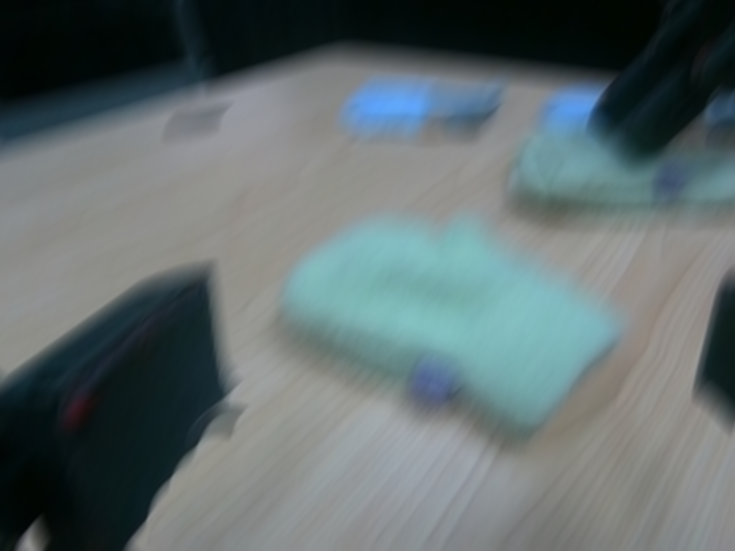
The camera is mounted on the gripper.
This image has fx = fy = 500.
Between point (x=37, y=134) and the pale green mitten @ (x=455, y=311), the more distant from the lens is point (x=37, y=134).
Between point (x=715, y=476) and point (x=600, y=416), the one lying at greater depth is point (x=600, y=416).
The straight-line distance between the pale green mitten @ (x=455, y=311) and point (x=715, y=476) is 3.5 inches.
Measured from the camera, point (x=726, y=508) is 4.8 inches away.
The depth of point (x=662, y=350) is 6.6 inches.
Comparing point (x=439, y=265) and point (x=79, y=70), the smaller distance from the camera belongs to point (x=439, y=265).
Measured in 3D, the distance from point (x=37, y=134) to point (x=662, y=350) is 64.4 inches.
